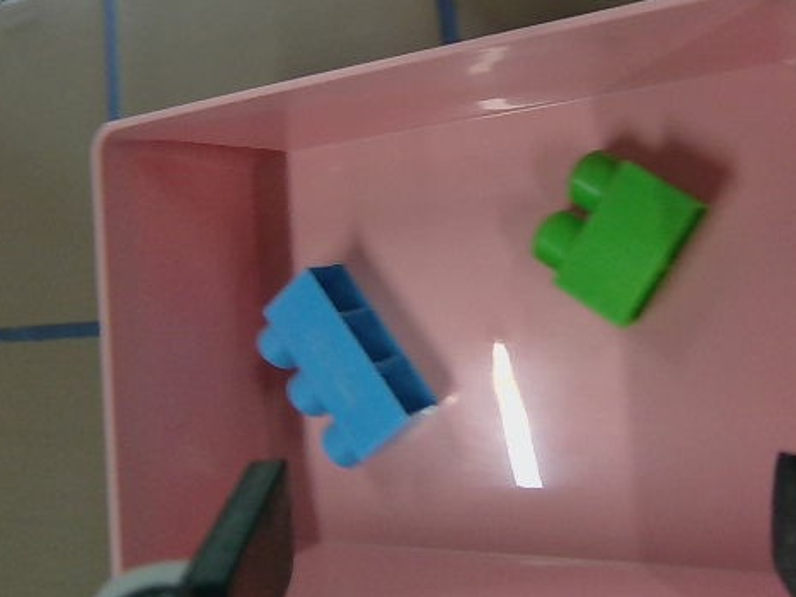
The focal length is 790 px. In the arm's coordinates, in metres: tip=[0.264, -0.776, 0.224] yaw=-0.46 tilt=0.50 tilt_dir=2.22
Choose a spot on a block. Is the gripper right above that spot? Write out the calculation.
Block: pixel (357, 377)
Spot straight below the gripper: (713, 359)
Error right in the image ~ -0.166 m
Error up in the image ~ -0.009 m
Image right, in the arm's axes = (cos(yaw), sin(yaw)) = (cos(-0.46), sin(-0.46)) = (0.896, -0.444)
Image up, in the arm's axes = (-sin(yaw), cos(yaw)) = (0.444, 0.896)
Move = error right * image right + error up * image up = -0.166 * (0.896, -0.444) + (-0.009) * (0.444, 0.896) = (-0.153, 0.066) m
Target = tip + move = (0.264, -0.776) + (-0.153, 0.066) = (0.111, -0.710) m
Length of the move = sqrt((-0.153)**2 + 0.066**2) = 0.167 m
Lined up (within 0.02 m)? 0.167 >= 0.02, so no
